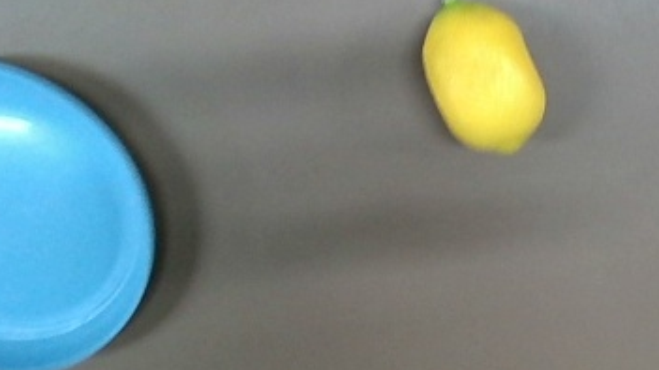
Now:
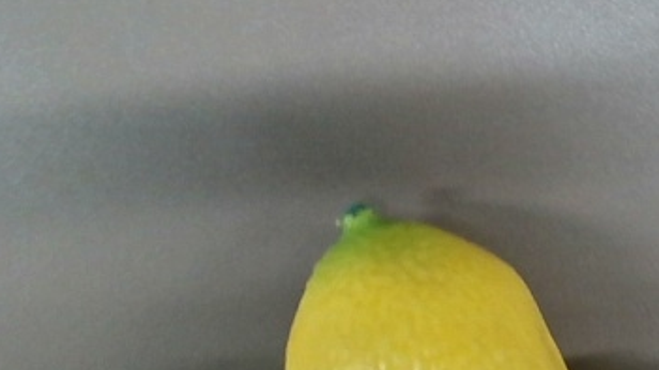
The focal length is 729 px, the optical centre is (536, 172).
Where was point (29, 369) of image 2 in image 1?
[302, 65]
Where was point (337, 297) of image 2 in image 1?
[450, 23]
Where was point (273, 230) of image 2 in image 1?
[414, 4]
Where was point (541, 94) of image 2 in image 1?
out of view
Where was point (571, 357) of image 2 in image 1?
[543, 67]
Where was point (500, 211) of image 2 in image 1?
out of view
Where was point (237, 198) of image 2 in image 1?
out of view
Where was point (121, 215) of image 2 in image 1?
out of view
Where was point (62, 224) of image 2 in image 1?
out of view
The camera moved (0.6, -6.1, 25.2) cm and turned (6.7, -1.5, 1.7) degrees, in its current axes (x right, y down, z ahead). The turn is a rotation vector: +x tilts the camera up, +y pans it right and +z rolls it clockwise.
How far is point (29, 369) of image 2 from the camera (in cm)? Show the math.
Match in image 1: (302, 65)
Lens distortion: too large to triangulate
Depth by eye: about 19.2 cm
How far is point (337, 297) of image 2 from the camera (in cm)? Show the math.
Match in image 1: (450, 23)
Lens distortion: small
Corrected for the turn = (450, 23) rotated by (-6.7, 1.5, -1.7) degrees = (468, 113)
Shift in y = 113 - 297 = -184 px
Pixels from centre = 113 - 172 = -59 px
Depth = (focal length * move down - pixels from centre * move ahead) / shift = (729 * (-6.1) - (-59) * 25.2) / (-184) = (-4446.9 - (-1486.8)) / (-184) = -2960.1 / (-184) = 16.1 cm
